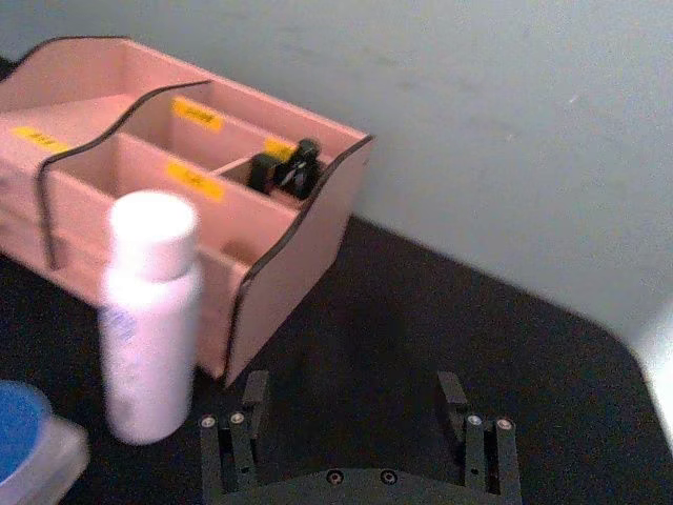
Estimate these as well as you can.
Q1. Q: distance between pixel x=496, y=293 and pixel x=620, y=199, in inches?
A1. I'd say 6.1 in.

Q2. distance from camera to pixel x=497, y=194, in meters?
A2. The camera is 0.456 m from pixel x=497, y=194.

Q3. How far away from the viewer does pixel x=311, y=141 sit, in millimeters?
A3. 294 mm.

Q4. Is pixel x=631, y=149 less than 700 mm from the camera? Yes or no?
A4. Yes

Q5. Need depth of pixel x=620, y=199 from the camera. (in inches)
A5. About 16.3 in from the camera.

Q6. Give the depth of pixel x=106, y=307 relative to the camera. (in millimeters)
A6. Depth: 184 mm.

